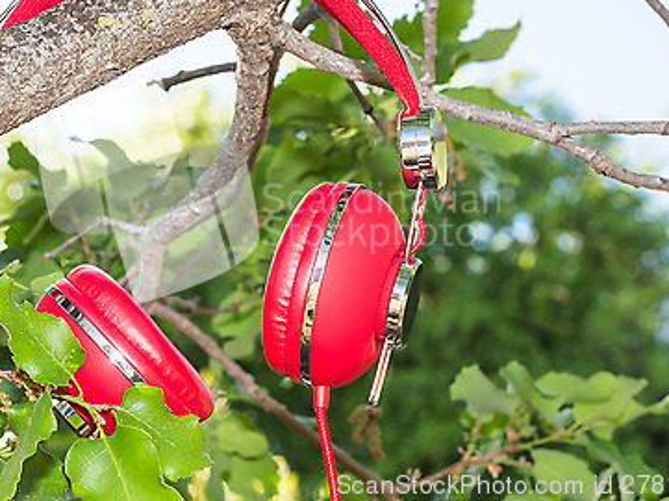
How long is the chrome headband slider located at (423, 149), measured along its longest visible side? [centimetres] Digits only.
3.0

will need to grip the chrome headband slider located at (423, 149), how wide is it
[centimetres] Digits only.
1.8

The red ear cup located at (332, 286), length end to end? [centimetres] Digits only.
8.0

